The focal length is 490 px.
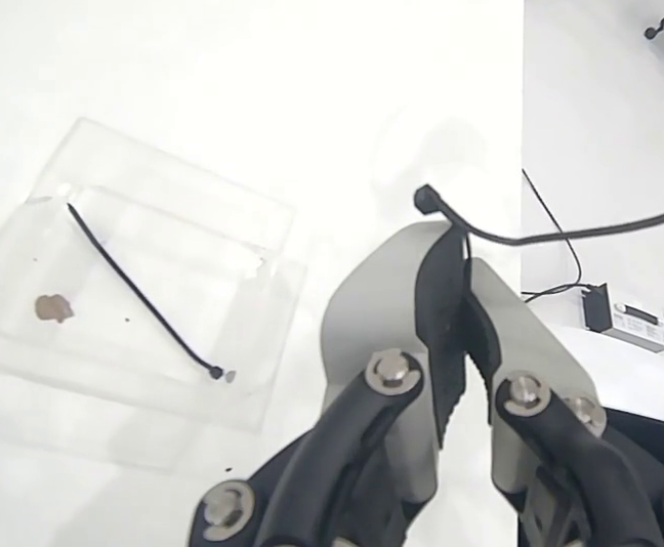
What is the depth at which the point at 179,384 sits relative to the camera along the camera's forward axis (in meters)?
0.236

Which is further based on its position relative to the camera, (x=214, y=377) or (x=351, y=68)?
(x=351, y=68)

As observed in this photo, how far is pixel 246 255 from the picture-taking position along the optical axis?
0.894ft

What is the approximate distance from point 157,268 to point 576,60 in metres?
2.096

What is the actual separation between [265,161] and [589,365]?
0.600m

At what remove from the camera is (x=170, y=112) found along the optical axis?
290 millimetres

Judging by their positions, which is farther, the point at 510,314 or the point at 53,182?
the point at 53,182

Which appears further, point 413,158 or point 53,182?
point 413,158

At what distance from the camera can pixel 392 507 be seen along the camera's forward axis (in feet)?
0.307

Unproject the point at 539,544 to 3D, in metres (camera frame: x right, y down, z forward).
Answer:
(0.036, 0.048, 0.081)

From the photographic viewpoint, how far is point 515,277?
0.340 m

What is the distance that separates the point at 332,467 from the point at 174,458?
16.5cm

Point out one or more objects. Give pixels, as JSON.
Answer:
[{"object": "thin black zip tie", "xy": [522, 240]}, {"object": "shallow clear plastic tray", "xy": [224, 212]}, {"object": "spare zip tie", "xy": [136, 296]}]

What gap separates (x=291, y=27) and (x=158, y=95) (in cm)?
11.8

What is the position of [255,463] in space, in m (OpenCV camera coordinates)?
(-0.033, 0.084, 0.232)

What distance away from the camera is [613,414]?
645mm

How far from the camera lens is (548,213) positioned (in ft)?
4.559

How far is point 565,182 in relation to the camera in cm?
148.9
